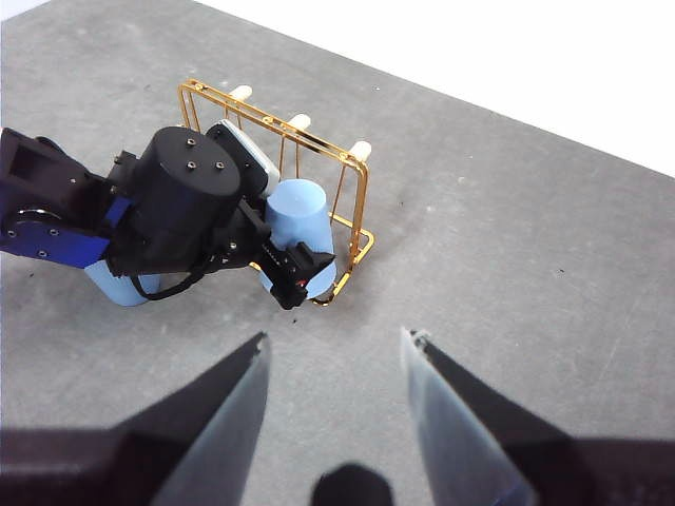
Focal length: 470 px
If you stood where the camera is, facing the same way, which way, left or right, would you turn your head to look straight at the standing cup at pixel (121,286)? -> Left
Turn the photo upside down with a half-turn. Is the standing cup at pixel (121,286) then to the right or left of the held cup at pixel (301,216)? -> Right
